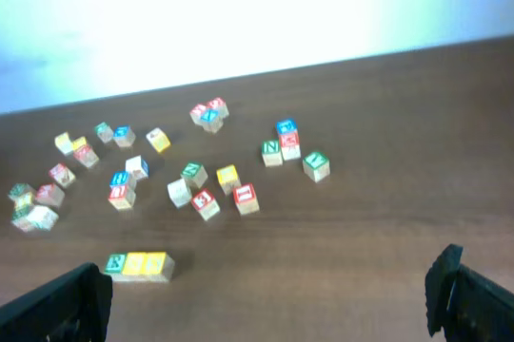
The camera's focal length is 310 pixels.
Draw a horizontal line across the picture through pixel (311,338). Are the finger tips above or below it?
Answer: Above
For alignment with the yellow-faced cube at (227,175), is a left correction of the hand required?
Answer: Yes
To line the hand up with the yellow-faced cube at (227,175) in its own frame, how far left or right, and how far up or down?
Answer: 43 mm to the left / 142 mm down
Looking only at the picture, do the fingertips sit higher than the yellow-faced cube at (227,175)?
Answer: No
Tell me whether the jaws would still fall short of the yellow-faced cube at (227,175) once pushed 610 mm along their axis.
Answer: No
